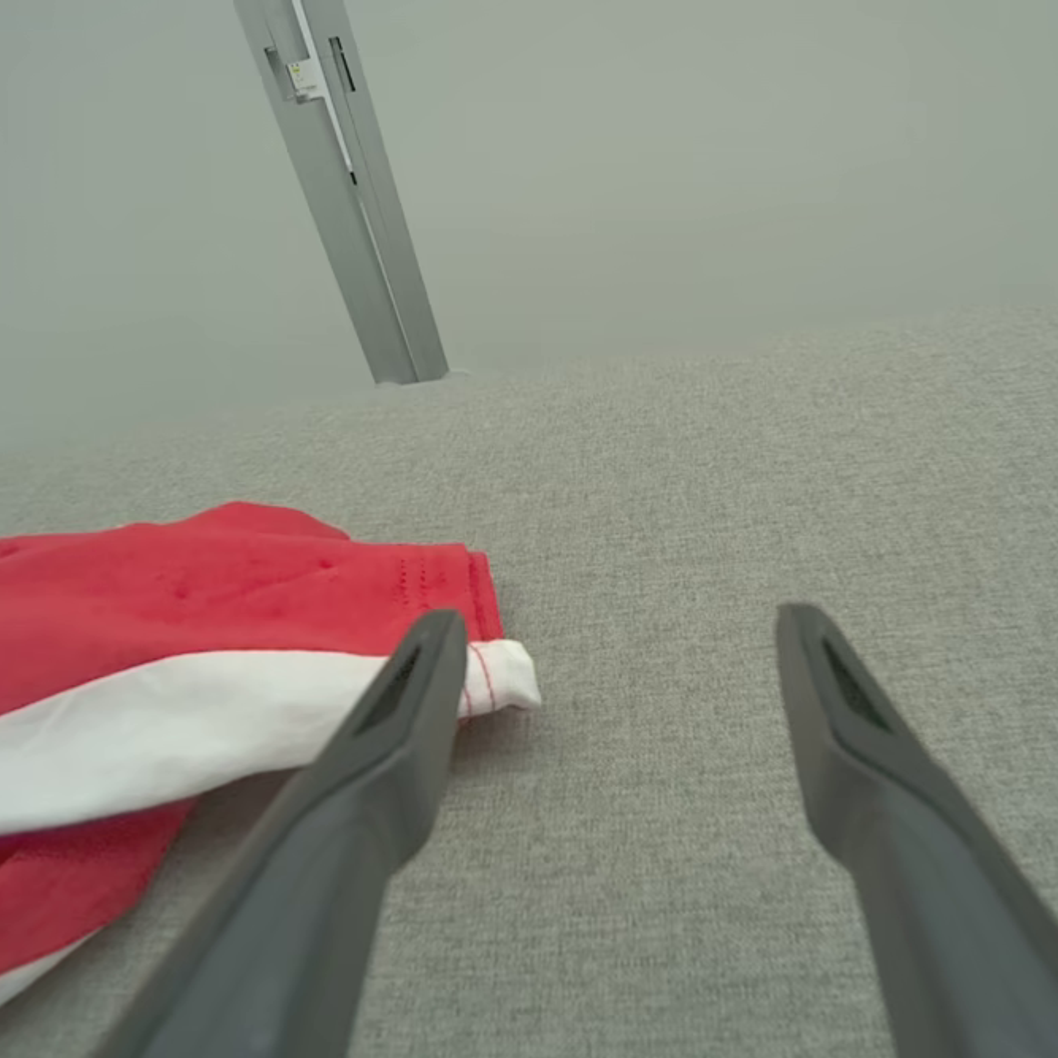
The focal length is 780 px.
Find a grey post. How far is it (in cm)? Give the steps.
Position in the image: (346, 192)
Edges: (306, 200), (390, 170)
Size in the image = sqrt((390 - 306)^2 + (200 - 170)^2) = 89 px
Real size: about 7.4 cm
Depth = focal length * real size / size in the image = 780 * 7.4 / 89 = 64.9 cm
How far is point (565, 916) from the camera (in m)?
0.160
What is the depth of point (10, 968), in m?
0.152
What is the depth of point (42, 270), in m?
0.668
